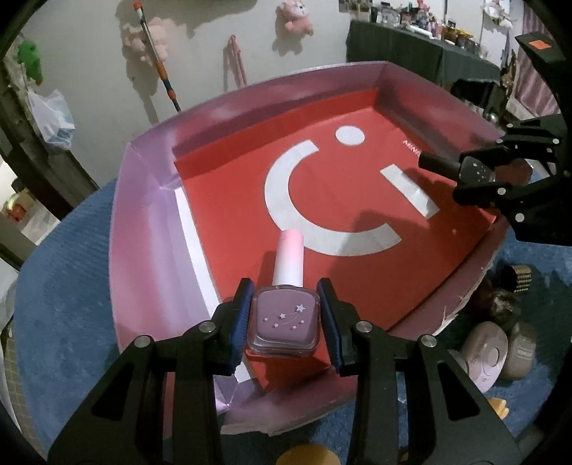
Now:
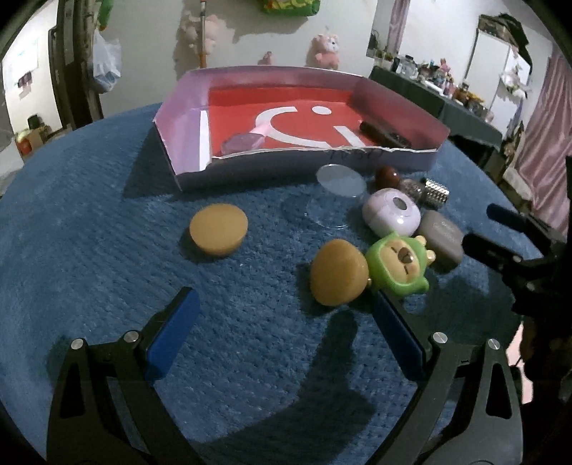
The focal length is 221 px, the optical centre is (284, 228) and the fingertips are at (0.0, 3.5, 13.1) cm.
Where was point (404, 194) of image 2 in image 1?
[498, 330]
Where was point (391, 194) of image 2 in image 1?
[487, 347]
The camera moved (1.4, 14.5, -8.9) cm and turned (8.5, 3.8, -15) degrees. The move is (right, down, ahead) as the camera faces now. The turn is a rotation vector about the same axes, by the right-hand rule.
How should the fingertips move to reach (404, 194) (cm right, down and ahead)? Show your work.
Match in image 1: (498, 330)
Lens distortion: too large to triangulate
Estimated depth ≈ 16.7 cm
Right of the camera ≈ 10.3 cm
Down from the camera ≈ -2.8 cm
From the fingertips = (right, down, depth) - fingertips = (10.3, -2.8, 16.7) - (0.0, 3.5, 13.1) = (10.3, -6.3, 3.6) cm
Between the fingers? no
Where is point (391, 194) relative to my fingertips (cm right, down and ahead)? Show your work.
Match in image 1: (487, 347)
Lens distortion: too large to triangulate
Estimated depth ≈ 16.1 cm
Right of the camera ≈ 8.6 cm
Down from the camera ≈ -2.7 cm
From the fingertips = (right, down, depth) - fingertips = (8.6, -2.7, 16.1) - (0.0, 3.5, 13.1) = (8.6, -6.2, 3.0) cm
Between the fingers? no
